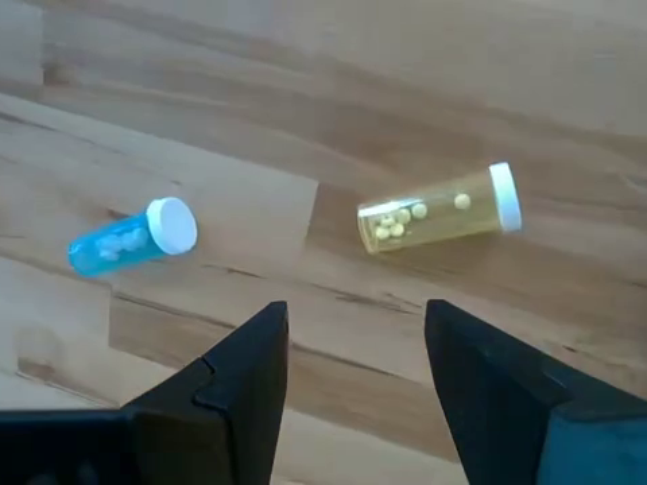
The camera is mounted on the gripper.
Measure the sideways offset of the pale yellow bottle at [468, 206] from the jaws. Measure in inches. Number only. Count right as positive. +2.1
Would the hand remain short of the pale yellow bottle at [468, 206] following a 2 in forward move along its axis? Answer yes or no. Yes
Determine the left-right offset of the blue bottle at [157, 233] from the fingertips. Measure in inches. Number only. Positive means right. -3.4
What's the forward offset of the blue bottle at [157, 233] from the fingertips along the tool axis (inches)? Number only. 3.6
